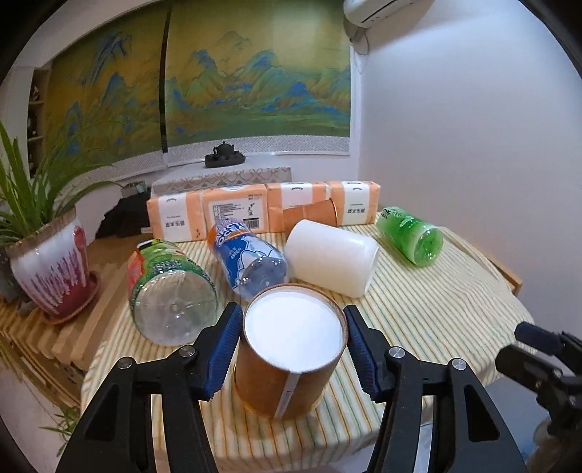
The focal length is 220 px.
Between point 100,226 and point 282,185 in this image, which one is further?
point 100,226

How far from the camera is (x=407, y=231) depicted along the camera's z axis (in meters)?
0.305

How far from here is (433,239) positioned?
0.947 feet

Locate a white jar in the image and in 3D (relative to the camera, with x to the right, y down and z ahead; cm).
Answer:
(331,258), at (4.1, 1.2, 23.2)

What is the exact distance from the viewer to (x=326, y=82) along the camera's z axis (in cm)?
138.3

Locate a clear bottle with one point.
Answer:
(171,291)

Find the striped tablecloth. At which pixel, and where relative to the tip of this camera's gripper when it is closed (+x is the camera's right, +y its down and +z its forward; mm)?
(418,320), offset (143, 48, 84)

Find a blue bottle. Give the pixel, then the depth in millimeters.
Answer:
(247,258), 217 millimeters

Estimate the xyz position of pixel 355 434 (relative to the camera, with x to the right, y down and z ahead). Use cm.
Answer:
(4.6, 13.7, 11.6)

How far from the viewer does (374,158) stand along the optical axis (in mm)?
1505

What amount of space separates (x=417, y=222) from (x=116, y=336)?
16.98 inches

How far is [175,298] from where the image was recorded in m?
0.168

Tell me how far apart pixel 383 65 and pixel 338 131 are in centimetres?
68.0

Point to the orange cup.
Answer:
(287, 368)

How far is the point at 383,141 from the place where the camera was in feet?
4.414

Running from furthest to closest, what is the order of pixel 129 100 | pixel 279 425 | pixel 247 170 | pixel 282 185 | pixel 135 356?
pixel 129 100 → pixel 247 170 → pixel 282 185 → pixel 135 356 → pixel 279 425

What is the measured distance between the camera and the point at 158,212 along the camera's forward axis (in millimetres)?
348

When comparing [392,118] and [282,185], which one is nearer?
[282,185]

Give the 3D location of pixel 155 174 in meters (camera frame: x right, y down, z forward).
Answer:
(-1.082, -0.581, 1.469)

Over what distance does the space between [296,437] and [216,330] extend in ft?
0.355

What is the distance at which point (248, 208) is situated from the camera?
0.380 meters

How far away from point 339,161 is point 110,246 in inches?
70.31
